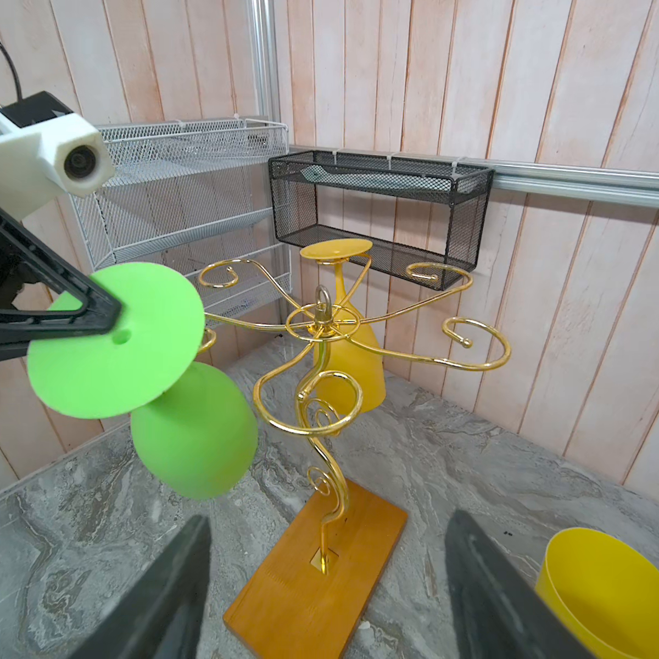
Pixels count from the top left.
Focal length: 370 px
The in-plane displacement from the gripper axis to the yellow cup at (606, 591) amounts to 0.23 meters to the right and 0.23 meters down.
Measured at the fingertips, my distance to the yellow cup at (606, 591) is 0.35 meters.
